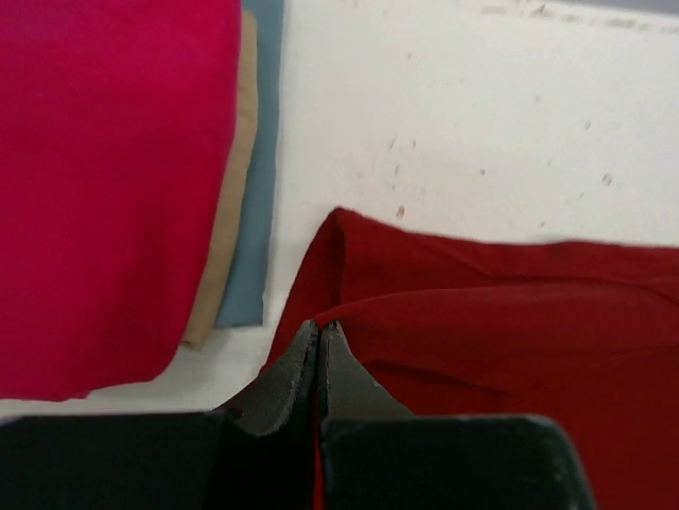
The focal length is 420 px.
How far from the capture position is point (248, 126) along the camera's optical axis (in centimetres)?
25.1

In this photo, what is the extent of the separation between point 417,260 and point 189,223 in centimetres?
14.8

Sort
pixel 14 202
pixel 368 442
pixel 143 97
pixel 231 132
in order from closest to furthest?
1. pixel 368 442
2. pixel 14 202
3. pixel 143 97
4. pixel 231 132

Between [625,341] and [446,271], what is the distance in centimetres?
12.3

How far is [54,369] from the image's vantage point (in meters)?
0.162

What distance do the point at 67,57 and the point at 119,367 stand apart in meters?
0.135

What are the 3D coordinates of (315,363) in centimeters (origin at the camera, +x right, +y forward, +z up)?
(-0.8, 10.4, -2.7)

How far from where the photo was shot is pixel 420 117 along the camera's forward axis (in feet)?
1.026

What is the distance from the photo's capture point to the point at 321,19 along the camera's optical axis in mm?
326

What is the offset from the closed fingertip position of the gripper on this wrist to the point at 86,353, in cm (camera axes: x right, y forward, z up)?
(-9.9, 2.0, -1.4)

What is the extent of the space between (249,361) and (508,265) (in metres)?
0.186

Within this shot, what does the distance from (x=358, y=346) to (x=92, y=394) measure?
0.553 feet

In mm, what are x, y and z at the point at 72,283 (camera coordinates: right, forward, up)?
(-112, 167, -10)

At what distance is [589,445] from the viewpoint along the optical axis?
261 millimetres

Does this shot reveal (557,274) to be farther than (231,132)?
Yes

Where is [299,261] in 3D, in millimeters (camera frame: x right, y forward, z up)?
(-32, 281, -2)

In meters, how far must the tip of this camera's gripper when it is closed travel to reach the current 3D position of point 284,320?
0.125

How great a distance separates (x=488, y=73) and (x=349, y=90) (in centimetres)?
11.3

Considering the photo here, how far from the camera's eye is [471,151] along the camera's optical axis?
1.016 feet

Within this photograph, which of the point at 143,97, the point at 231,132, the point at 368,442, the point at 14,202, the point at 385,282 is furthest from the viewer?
the point at 385,282

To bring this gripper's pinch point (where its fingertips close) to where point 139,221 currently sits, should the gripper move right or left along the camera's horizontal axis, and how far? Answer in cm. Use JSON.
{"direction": "left", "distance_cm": 8.3}

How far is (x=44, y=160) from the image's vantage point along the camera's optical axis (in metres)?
0.167

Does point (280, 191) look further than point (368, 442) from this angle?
Yes

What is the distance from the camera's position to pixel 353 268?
0.271m

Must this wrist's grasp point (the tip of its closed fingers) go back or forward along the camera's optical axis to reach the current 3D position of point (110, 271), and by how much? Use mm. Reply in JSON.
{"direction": "forward", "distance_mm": 27}

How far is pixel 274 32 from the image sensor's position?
30.0 centimetres

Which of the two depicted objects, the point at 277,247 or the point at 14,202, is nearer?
the point at 14,202
